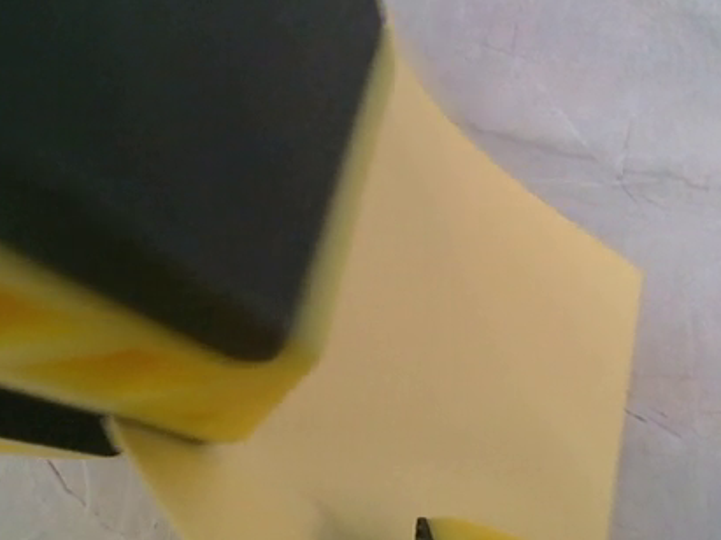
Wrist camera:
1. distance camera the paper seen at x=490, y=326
15.5 cm
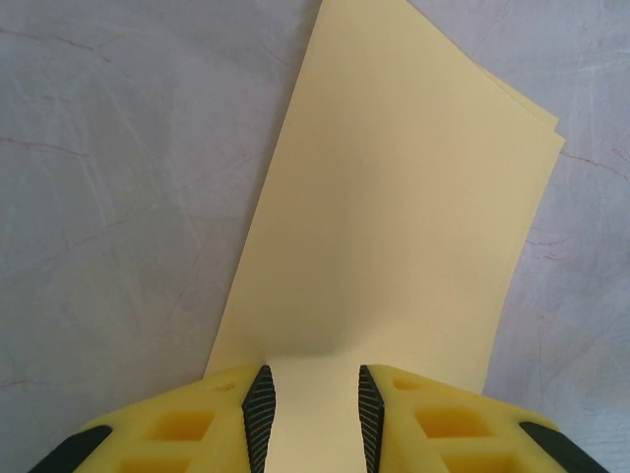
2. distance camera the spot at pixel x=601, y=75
12.5 cm
